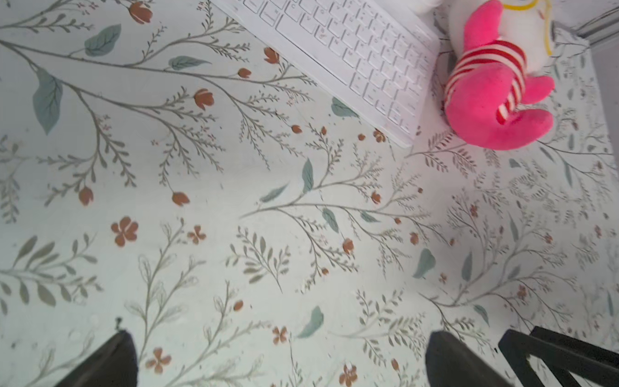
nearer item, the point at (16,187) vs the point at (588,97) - the point at (16,187)
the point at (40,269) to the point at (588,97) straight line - 72 centimeters
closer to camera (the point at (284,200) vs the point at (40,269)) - the point at (40,269)
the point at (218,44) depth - 23 centimeters
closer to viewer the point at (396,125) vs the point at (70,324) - the point at (70,324)
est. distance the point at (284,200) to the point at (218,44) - 13 centimeters
